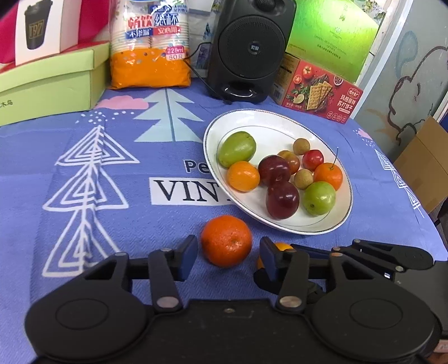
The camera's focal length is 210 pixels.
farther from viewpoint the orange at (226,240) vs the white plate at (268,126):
the white plate
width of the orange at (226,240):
3.8 centimetres
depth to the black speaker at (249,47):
27.3 centimetres
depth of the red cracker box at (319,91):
37.1 centimetres
